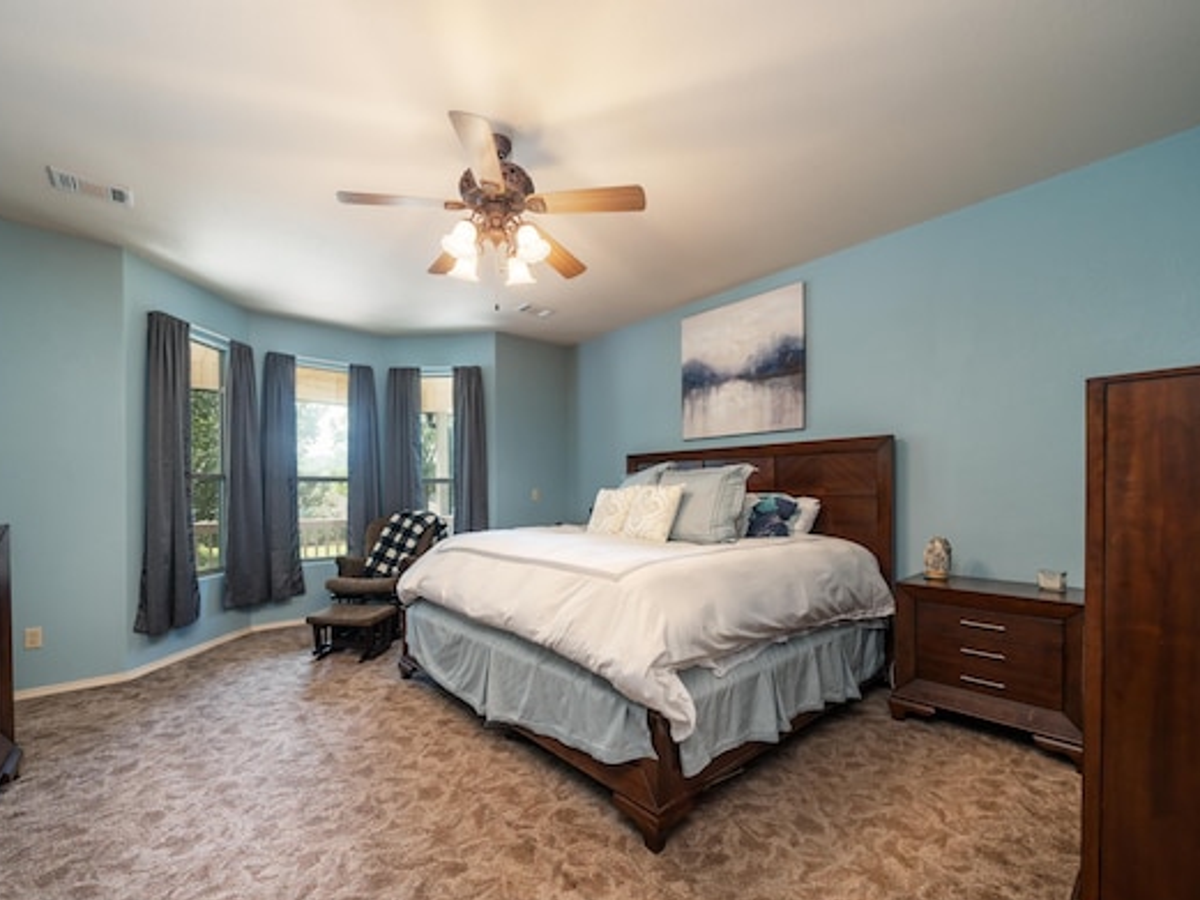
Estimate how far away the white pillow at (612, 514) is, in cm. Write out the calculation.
Edges: (616, 488), (602, 533)
Actual size ≈ 30.8 cm
Size in pixels = √((616 − 602)² + (533 − 488)²) = 47 px
Focal length ≈ 520 px
Depth = focal length × actual size ÷ size in pixels = 520 × 30.8 ÷ 47 = 340.8 cm
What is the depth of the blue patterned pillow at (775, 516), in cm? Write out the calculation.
Edges: (748, 513), (799, 513)
Actual size ≈ 31.6 cm
Size in pixels = 799 − 748 = 51 px
Depth = focal length × actual size ÷ size in pixels = 520 × 31.6 ÷ 51 = 322.2 cm
